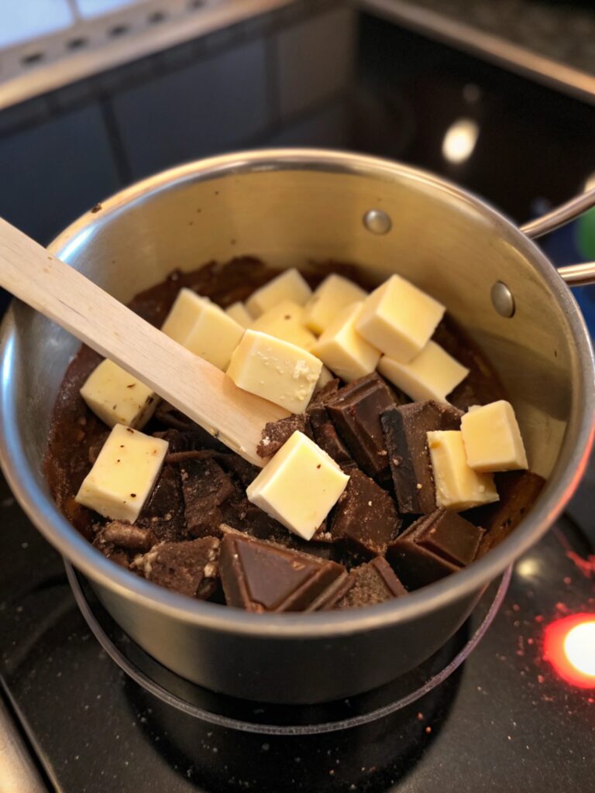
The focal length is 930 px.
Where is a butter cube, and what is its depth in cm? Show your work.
Pixel: (298, 485)
Edges: (283, 525), (315, 443)
Size in the image = √((315 - 283)² + (525 - 443)²) = 88 px
Real size ≈ 2.8 cm
Depth = focal length × real size / size in the image = 930 × 2.8 / 88 = 29.6 cm
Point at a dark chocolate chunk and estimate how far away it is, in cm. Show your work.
Pixel: (270, 575)
Edges: (220, 565), (329, 583)
Size in the image = √((329 - 220)² + (583 - 565)²) = 110 px
Real size ≈ 3.2 cm
Depth = focal length × real size / size in the image = 930 × 3.2 / 110 = 27.1 cm
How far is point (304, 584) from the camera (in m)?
0.262
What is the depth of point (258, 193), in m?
0.351
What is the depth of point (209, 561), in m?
0.280
